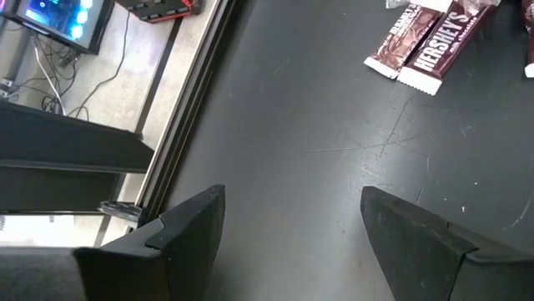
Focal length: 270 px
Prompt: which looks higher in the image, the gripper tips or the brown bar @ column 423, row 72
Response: In the image, the brown bar @ column 423, row 72 appears higher than the gripper tips.

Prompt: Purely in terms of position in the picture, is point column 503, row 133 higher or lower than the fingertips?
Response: Point column 503, row 133 is higher in the picture.

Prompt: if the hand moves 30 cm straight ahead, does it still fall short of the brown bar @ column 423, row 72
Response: No

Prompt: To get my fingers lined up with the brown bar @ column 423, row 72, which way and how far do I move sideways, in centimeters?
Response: Close to 11.6 cm to the right.

